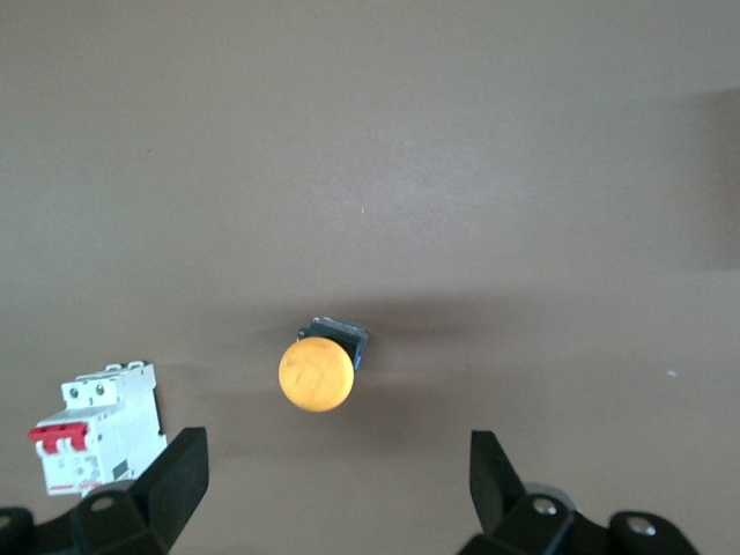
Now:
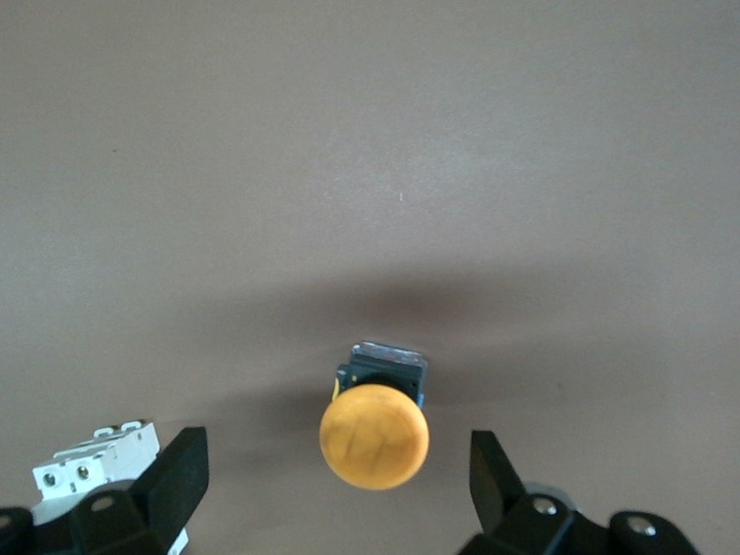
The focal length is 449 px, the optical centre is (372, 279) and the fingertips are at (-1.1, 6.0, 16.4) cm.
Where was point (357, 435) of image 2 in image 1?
[304, 370]
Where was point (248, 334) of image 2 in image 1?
[235, 302]
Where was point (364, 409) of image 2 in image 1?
[311, 353]
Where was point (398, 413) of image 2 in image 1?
[334, 357]
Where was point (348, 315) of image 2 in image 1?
[313, 295]
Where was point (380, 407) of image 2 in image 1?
[322, 352]
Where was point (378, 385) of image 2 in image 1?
[323, 338]
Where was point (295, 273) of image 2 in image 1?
[276, 259]
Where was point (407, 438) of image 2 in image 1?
[338, 375]
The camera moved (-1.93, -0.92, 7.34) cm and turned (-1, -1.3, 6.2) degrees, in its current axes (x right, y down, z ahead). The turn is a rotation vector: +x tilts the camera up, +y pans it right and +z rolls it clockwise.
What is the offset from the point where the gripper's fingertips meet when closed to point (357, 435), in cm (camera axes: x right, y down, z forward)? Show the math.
Match in image 1: (304, 370)
Lens distortion: small
With the camera's turn undone = (304, 370) rotated by (1, 1.3, -6.2) degrees = (324, 368)
Parallax in y = 368 - 435 = -67 px
Pixels from centre = 368 - 279 = 89 px
Depth = (focal length * move down - pixels from centre * move ahead) / parallax = (449 * (-0.92) - 89 * 7.34) / (-67) = (-413.08 - 653.26) / (-67) = -1066.34 / (-67) = 15.9 cm
Right of the camera = (x - centre x) * depth / focal length = (357 - 372) * 15.9 / 449 = -0.5 cm
Down from the camera = (y - centre y) * depth / focal length = (435 - 279) * 15.9 / 449 = 5.5 cm
From the fingertips = (right, down, depth) - fingertips = (-0.5, 5.5, 15.9) - (-1.1, 6.0, 16.4) = (0.6, -0.5, -0.5) cm
Between the fingers? yes
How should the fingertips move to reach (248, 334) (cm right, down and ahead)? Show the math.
Match in image 1: (235, 302)
Lens distortion: small
With the camera's turn undone = (235, 302) rotated by (1, 1.3, -6.2) degrees = (249, 308)
Parallax in y = 308 - 334 = -26 px
Pixels from centre = 308 - 279 = 29 px
Depth = (focal length * move down - pixels from centre * move ahead) / parallax = (449 * (-0.92) - 29 * 7.34) / (-26) = (-413.08 - 212.86) / (-26) = -625.94 / (-26) = 24.1 cm
Right of the camera = (x - centre x) * depth / focal length = (248 - 372) * 24.1 / 449 = -6.7 cm
Down from the camera = (y - centre y) * depth / focal length = (334 - 279) * 24.1 / 449 = 3.0 cm
From the fingertips = (right, down, depth) - fingertips = (-6.7, 3.0, 24.1) - (-1.1, 6.0, 16.4) = (-5.6, -3.0, 7.7) cm
Between the fingers? no
